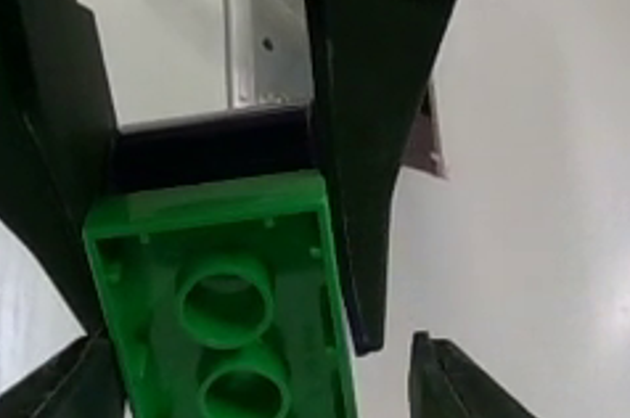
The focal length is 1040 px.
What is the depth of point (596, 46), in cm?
66.3
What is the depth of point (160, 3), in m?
0.449
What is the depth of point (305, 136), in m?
0.155
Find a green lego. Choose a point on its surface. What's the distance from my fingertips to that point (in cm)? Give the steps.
Where the fingertips would meet: at (262, 363), depth ≈ 14.9 cm
Green lego: at (221, 279), depth ≈ 14.5 cm
Ahead = object depth - fingertip depth = 14.5 - 14.9 = -0.4 cm
Right of the fingertips ≈ -0.6 cm
Down from the fingertips ≈ -1.2 cm
Straight-line distance = √(ahead² + right² + down²) = √((-0.4)² + (-0.6)² + (-1.2)²) = 1.4 cm
